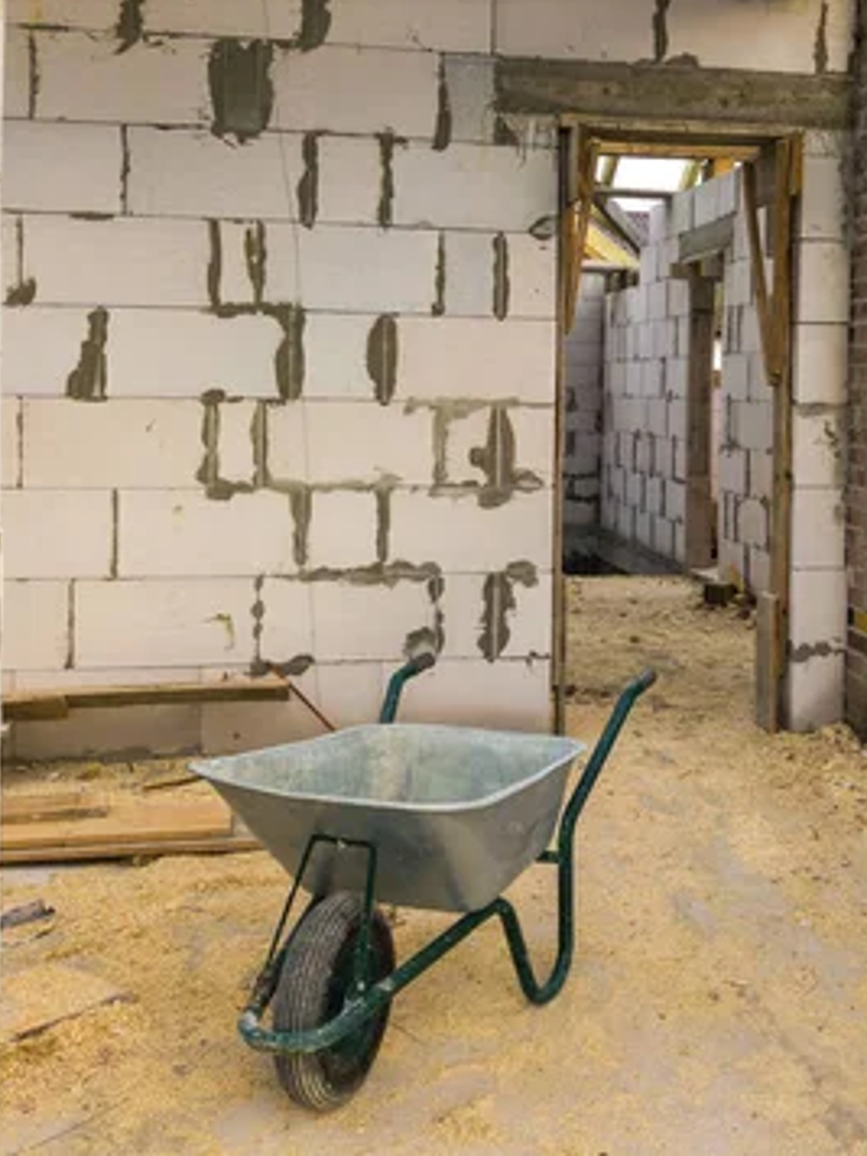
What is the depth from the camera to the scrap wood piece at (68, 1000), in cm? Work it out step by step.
Opposite edges: (1, 1041), (126, 991)
Actual size across the view ≈ 35.6 cm
Apparent size = √((126 - 1)² + (1041 - 991)²) = 135 px
Focal length ≈ 1480 px
Depth = focal length · actual size / apparent size = 1480 · 35.6 / 135 = 390.3 cm
